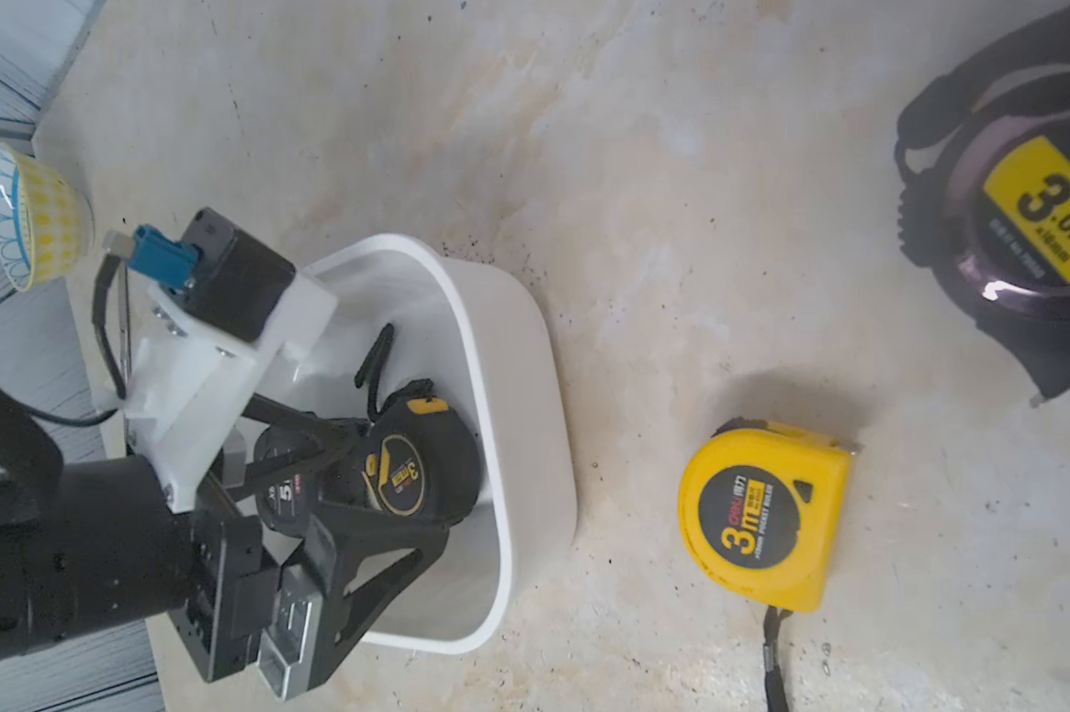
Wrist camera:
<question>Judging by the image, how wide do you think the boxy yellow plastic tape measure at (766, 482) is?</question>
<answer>5.2 cm</answer>
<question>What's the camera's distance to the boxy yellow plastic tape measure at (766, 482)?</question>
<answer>20.9 cm</answer>
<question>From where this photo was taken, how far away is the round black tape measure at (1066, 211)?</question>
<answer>14.6 cm</answer>
